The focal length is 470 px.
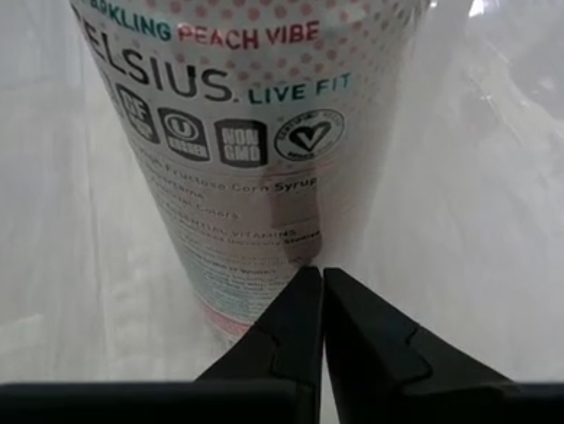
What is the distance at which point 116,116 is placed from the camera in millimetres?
245

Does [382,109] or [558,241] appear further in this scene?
[558,241]

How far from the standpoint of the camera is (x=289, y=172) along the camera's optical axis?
0.274 ft

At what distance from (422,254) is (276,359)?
0.511 ft

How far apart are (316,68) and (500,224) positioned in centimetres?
17.8

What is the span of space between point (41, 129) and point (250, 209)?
0.636ft

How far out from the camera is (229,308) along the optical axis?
0.132 m

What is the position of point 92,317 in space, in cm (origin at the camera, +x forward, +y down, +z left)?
(18.9, 4.2, 7.7)

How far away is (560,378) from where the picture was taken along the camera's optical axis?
0.180 m

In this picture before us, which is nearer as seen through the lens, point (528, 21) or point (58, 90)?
point (58, 90)

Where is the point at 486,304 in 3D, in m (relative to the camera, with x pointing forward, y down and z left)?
(0.195, 0.038, -0.085)

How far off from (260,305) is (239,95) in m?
0.073

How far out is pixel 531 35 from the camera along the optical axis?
285 mm

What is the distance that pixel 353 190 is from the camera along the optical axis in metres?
0.099

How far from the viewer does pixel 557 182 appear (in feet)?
0.748

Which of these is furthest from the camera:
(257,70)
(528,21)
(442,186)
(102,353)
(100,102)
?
(528,21)

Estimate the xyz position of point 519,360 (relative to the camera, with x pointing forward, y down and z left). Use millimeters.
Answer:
(183, 58, -93)

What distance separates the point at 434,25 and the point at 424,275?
0.170 metres

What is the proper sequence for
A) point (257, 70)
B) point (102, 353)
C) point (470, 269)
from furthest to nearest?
point (470, 269) → point (102, 353) → point (257, 70)

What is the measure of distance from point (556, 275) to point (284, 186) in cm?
16.8

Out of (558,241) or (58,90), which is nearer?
(558,241)

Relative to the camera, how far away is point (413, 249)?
0.208 meters

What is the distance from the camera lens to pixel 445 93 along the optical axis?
0.258 metres
